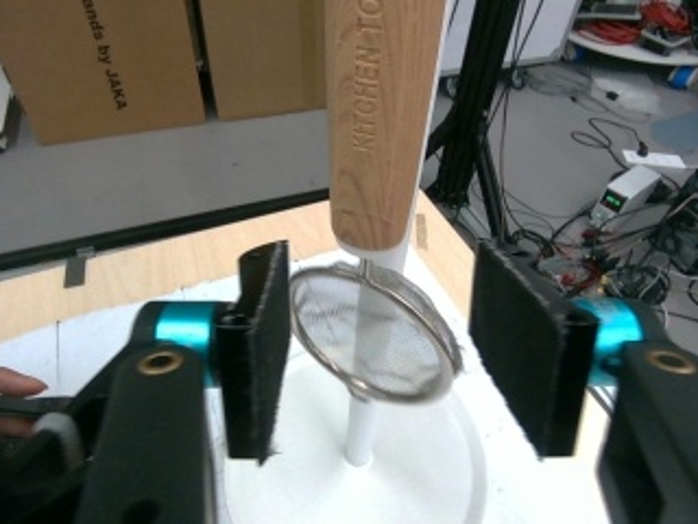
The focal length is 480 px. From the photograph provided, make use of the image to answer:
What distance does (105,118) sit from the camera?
1.69m

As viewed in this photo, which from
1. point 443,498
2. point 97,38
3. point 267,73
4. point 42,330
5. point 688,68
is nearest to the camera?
point 443,498

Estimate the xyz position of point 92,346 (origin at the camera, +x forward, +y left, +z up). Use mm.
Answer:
(440, 243, -80)

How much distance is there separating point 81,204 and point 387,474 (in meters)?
1.48

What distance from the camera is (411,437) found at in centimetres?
38.8

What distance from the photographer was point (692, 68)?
2.19 metres

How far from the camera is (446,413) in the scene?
1.326 ft

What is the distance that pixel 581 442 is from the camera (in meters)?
0.41

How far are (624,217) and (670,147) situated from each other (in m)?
0.66

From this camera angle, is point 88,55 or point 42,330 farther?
point 88,55

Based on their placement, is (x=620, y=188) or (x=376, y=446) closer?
(x=376, y=446)

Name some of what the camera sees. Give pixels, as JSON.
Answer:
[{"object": "strainer", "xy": [369, 337]}]

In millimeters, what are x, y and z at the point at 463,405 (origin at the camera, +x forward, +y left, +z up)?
(410, -98, -123)

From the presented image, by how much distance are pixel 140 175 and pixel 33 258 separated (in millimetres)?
442

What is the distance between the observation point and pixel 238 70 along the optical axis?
1745mm

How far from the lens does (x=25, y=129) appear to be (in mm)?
1753

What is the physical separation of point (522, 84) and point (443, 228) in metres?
1.90

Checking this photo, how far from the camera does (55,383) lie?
1.354ft
